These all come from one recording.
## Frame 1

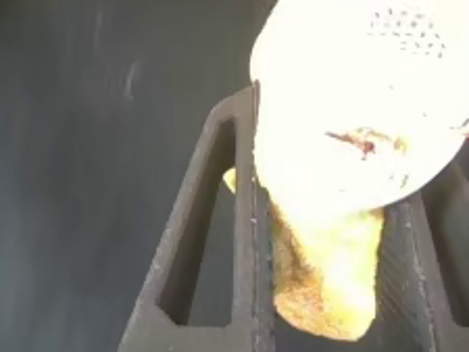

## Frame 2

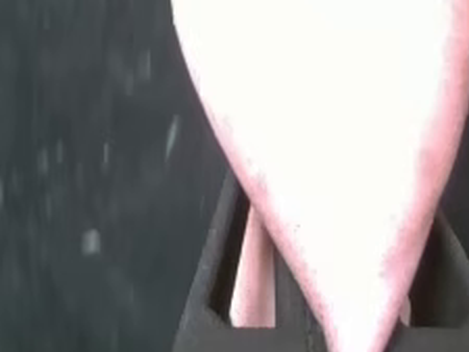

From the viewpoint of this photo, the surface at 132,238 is 20.8 centimetres away.
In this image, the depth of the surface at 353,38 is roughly 8.8 centimetres.
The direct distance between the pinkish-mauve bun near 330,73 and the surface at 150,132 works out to 12.6 centimetres.
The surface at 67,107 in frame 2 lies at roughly 21.3 centimetres from the camera.
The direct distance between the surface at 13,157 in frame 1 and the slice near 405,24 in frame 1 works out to 19.7 centimetres.
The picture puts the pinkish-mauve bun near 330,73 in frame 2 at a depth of 8.8 centimetres.
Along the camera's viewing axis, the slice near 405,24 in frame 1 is 8.0 centimetres out.
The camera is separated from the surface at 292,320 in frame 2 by 8.9 centimetres.
